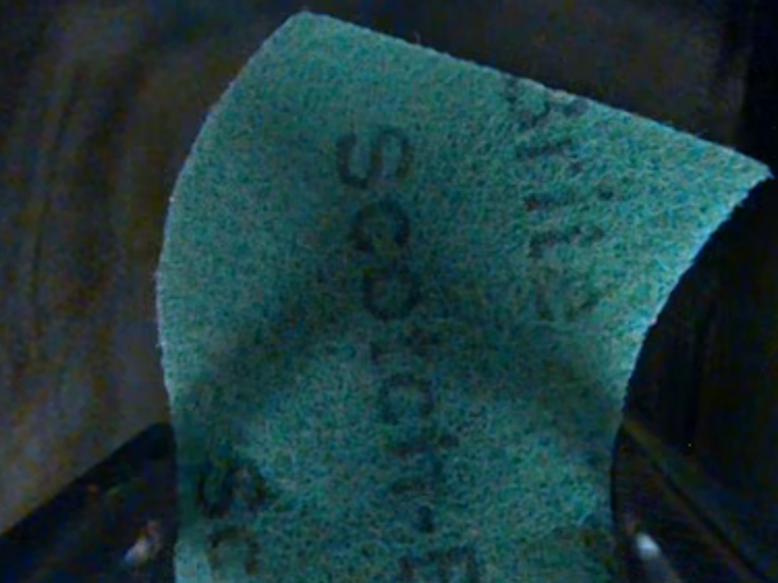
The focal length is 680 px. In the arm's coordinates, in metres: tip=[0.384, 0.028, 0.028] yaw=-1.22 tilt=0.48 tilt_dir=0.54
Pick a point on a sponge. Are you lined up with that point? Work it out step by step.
Sponge: at (440, 223)
Spot straight below the gripper: (392, 460)
Error right in the image ≈ 0.007 m
Error up in the image ≈ 0.034 m
Image right, in the arm's axes = (cos(yaw), sin(yaw)) = (cos(-1.22), sin(-1.22)) = (0.344, -0.939)
Image up, in the arm's axes = (-sin(yaw), cos(yaw)) = (0.939, 0.344)
Move = error right × image right + error up × image up = 0.007 × (0.344, -0.939) + 0.034 × (0.939, 0.344) = (0.034, 0.005) m
Goal = tip + move = (0.384, 0.028) + (0.034, 0.005) = (0.418, 0.033) m
Length of the move = √(0.034² + 0.005²) = 0.034 m
Lined up (within 0.02 m)? 0.034 ≥ 0.02, so no
